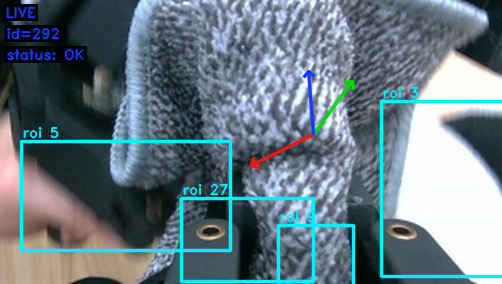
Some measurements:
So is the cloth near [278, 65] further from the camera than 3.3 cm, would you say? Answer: Yes.
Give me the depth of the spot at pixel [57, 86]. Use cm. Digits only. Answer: 12.0
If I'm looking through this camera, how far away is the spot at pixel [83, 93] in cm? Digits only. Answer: 12.3
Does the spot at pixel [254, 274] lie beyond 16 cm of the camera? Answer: No.
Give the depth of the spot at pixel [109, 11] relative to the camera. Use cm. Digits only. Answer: 10.7
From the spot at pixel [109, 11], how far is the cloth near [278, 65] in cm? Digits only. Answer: 6.5
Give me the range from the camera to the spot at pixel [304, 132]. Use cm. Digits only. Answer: 6.9
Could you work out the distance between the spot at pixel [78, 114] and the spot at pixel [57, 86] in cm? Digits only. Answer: 1.3
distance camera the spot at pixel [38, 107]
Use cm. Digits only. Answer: 11.3
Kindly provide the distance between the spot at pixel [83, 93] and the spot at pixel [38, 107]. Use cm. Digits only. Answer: 1.5
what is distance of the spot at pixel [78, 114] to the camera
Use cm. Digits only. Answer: 11.7
